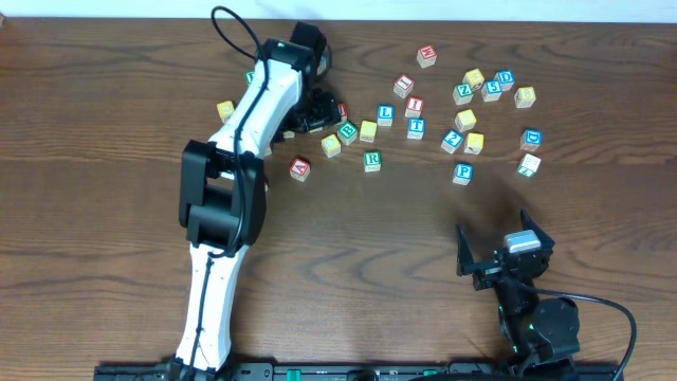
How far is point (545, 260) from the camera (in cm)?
69.6
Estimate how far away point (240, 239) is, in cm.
58.5
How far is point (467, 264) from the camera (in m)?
0.71
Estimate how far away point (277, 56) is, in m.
0.67
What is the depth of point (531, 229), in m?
0.73
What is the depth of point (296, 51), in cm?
68.5
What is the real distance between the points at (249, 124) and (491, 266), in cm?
39.7
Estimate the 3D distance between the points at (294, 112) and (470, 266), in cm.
37.3
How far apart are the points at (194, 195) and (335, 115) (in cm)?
37.5
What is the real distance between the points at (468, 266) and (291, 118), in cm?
38.0
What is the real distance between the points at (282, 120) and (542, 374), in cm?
56.5
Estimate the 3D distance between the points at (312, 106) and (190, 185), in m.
0.32
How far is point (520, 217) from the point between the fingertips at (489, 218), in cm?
4.9
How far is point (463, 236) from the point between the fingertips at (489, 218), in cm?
5.9
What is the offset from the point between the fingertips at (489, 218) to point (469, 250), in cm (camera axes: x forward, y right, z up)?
-4.5, -4.4, -4.5
